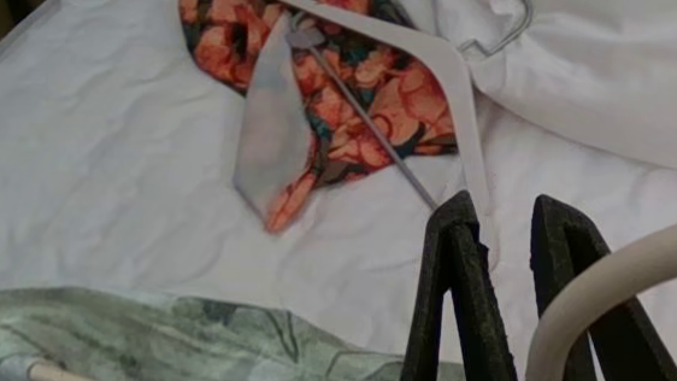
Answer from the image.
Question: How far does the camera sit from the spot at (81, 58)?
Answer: roughly 100.9 cm

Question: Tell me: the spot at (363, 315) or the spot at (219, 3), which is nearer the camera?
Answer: the spot at (363, 315)

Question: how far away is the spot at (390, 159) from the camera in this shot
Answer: roughly 91.0 cm

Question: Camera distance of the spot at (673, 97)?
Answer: roughly 80.1 cm

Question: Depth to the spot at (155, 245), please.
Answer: roughly 86.0 cm

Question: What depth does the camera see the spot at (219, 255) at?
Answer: roughly 84.9 cm

